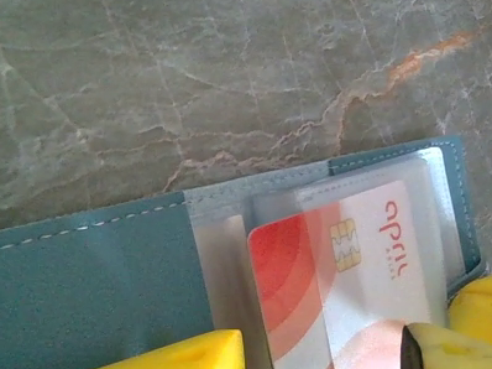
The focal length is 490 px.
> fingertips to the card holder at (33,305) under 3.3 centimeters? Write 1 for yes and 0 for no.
0
